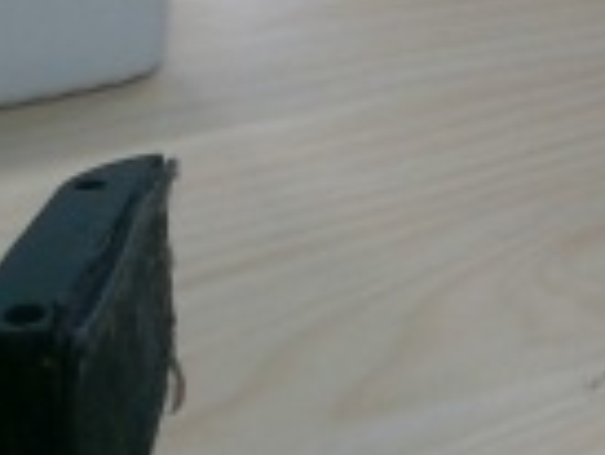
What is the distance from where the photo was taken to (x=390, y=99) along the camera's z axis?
0.32 m

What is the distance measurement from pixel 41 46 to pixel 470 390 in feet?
0.51

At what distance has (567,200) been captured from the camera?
28.5cm

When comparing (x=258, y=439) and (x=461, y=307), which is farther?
(x=461, y=307)

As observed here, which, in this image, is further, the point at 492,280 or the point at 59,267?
the point at 492,280

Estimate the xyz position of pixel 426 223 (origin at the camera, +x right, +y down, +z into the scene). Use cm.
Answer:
(3.5, -0.2, 26.8)

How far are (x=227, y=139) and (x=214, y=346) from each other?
8.8cm

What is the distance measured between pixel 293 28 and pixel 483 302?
0.16 m

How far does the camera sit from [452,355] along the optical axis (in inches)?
8.89

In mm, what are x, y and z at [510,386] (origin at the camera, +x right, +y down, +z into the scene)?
(48, 36, 220)

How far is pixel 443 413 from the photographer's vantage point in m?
0.21

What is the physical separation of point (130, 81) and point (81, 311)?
0.798ft

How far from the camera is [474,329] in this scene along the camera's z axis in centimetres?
23.4

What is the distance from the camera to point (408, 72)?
34.1 centimetres

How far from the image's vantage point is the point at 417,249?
257mm

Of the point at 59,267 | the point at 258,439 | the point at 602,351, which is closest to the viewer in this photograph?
the point at 59,267

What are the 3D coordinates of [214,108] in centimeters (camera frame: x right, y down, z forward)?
(-2.8, -3.8, 30.5)

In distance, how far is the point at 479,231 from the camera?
0.876ft

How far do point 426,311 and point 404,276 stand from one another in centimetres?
1.4

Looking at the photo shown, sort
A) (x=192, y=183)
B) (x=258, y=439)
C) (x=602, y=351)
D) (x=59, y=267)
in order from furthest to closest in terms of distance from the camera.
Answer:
1. (x=192, y=183)
2. (x=602, y=351)
3. (x=258, y=439)
4. (x=59, y=267)

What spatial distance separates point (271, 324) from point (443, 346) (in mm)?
41

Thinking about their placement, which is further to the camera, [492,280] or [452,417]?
[492,280]

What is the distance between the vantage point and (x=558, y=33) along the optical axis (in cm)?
38.6
